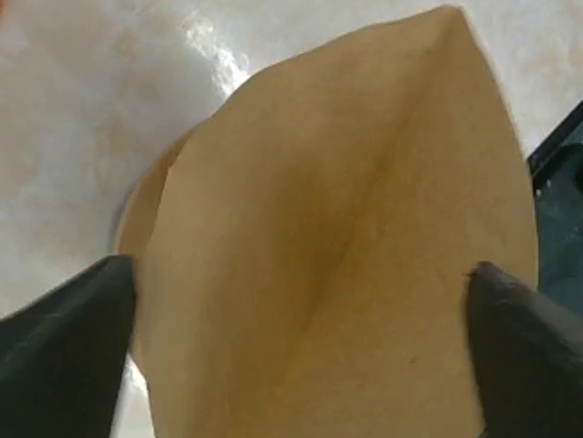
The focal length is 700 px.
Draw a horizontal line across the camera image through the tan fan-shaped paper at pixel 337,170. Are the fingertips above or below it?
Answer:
Below.
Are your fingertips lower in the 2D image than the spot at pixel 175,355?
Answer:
No.
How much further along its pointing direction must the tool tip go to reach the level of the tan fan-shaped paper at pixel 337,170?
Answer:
Roughly 3.4 centimetres.
